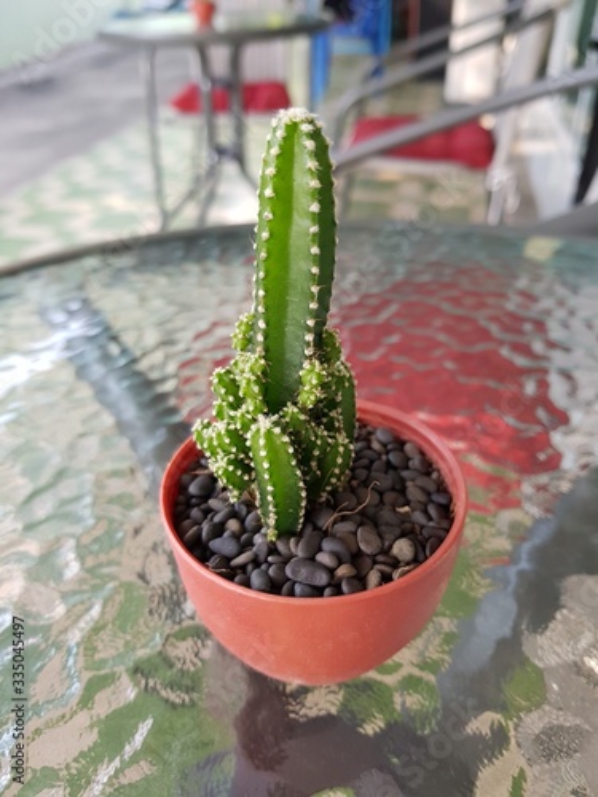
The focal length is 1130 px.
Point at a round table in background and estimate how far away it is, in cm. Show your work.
Position in the image: (203, 45)
Edges: (161, 228), (228, 13)
Size in pixels = √((228 − 161)² + (228 − 13)²) = 225 px
Physical size ≈ 69.1 cm
Distance from the camera = focal length × physical size ÷ size in pixels = 1130 × 69.1 ÷ 225 = 347.0 cm
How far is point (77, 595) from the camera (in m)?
0.993
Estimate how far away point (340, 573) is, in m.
0.862
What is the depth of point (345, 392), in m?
0.920
